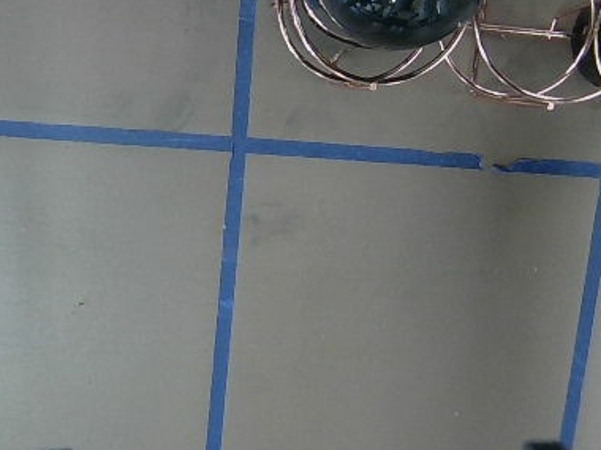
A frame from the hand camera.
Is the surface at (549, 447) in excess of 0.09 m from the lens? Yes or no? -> yes
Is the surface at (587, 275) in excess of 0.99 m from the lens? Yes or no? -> no
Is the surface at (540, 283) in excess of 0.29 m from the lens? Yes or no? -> yes
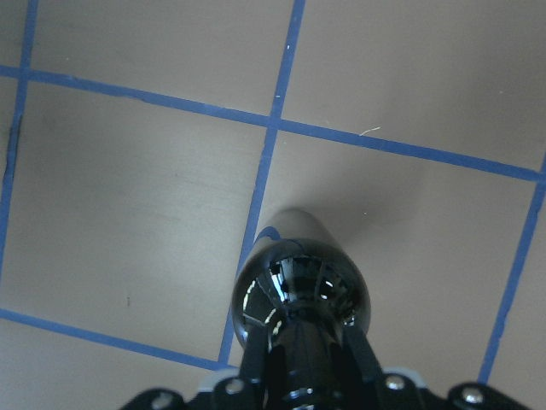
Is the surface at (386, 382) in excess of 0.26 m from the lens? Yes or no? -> no
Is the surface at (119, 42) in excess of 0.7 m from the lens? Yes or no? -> no
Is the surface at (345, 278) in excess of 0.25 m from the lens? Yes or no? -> no
